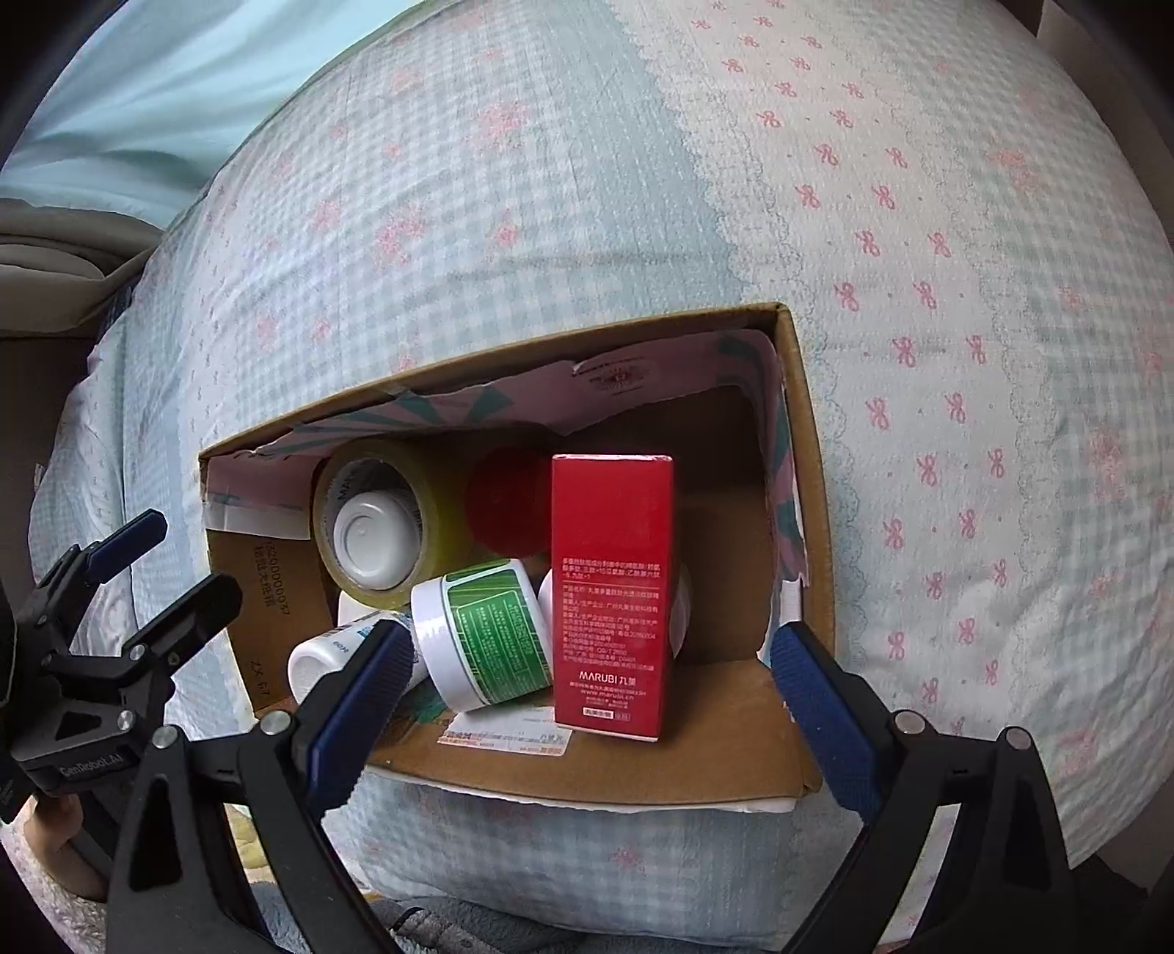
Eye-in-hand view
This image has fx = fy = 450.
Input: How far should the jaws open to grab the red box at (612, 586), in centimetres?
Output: 4.1 cm
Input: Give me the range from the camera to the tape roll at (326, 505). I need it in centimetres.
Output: 23.8 cm
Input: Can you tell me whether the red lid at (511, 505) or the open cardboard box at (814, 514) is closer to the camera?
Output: the open cardboard box
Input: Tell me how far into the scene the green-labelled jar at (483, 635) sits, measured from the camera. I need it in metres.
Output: 0.183 m
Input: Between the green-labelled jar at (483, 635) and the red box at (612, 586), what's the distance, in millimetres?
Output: 69 mm
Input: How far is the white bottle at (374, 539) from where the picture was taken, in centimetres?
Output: 22.4 cm
